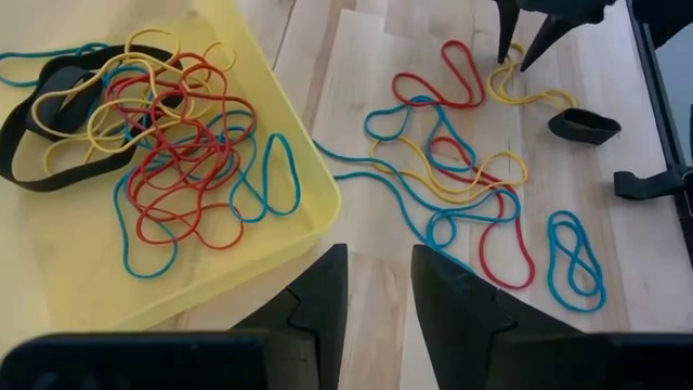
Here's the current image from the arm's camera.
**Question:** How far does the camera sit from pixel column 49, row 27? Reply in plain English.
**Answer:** The estimated depth of pixel column 49, row 27 from the camera is 27.9cm.

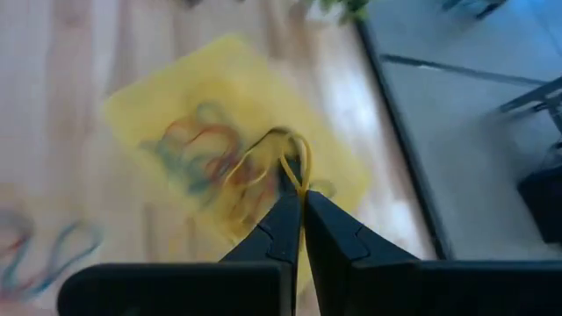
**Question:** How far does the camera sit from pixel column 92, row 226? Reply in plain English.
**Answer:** The estimated depth of pixel column 92, row 226 from the camera is 27.1cm.

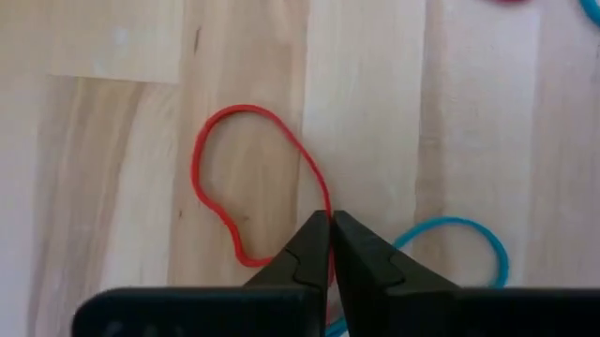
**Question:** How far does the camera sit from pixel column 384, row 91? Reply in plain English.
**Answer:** The estimated depth of pixel column 384, row 91 from the camera is 9.4cm.

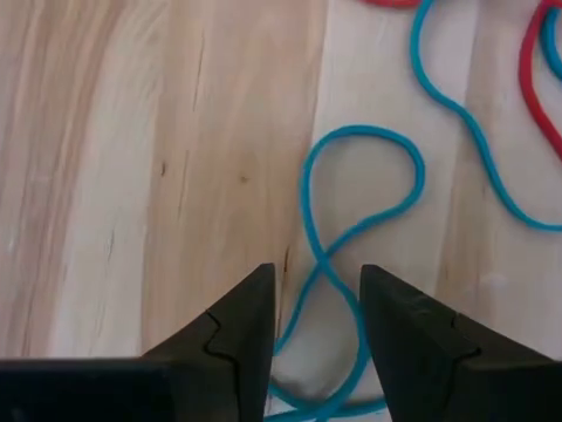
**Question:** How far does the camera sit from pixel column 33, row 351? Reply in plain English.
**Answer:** The estimated depth of pixel column 33, row 351 from the camera is 10.6cm.

